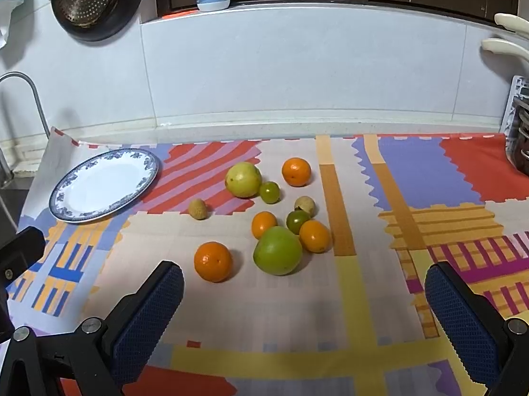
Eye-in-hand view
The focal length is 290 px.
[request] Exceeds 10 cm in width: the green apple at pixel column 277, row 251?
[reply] No
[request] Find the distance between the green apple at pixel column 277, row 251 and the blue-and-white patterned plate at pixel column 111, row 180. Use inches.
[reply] Approximately 14.0 in.
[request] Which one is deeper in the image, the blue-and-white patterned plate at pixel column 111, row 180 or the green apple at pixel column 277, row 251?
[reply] Farther: the blue-and-white patterned plate
